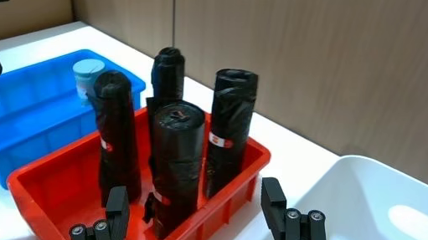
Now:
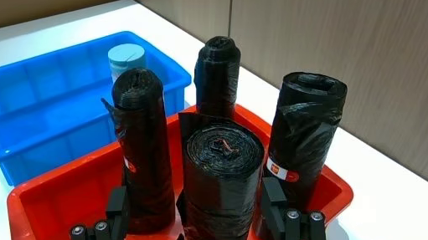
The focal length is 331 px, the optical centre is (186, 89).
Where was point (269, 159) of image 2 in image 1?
[210, 133]
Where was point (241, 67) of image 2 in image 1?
[185, 76]
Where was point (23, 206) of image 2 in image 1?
[21, 185]
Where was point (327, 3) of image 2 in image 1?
[248, 21]
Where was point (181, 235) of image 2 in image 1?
[150, 193]
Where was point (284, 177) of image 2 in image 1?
[222, 145]
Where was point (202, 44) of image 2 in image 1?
[150, 58]
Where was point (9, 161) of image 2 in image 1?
out of view
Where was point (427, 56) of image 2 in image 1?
[316, 56]
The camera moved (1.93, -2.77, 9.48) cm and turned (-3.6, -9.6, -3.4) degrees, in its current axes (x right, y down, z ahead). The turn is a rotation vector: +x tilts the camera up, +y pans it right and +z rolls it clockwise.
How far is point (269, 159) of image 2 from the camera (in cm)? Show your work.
Same point in image 1: (210, 133)
Lens distortion: small
Corrected for the turn = (210, 133) rotated by (3.6, 9.6, 3.4) degrees = (264, 116)
Parallax in y = 116 - 159 = -43 px
Pixels from centre = 116 - 89 = 27 px
Depth = (focal length * move down - pixels from centre * move ahead) / parallax = (331 * (-2.77) - 27 * 9.48) / (-43) = (-916.87 - 255.96) / (-43) = -1172.83 / (-43) = 27.3 cm
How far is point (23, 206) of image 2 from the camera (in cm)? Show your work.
Same point in image 1: (21, 185)
Lens distortion: small
Corrected for the turn = (21, 185) rotated by (3.6, 9.6, 3.4) degrees = (83, 150)
Parallax in x = 83 - 23 = 60 px
Pixels from centre = 83 - 186 = -103 px
Depth = (focal length * move right - pixels from centre * move ahead) / parallax = (331 * 1.93 - (-103) * 9.48) / 60 = (638.83 - (-976.44)) / 60 = 1615.27 / 60 = 26.9 cm
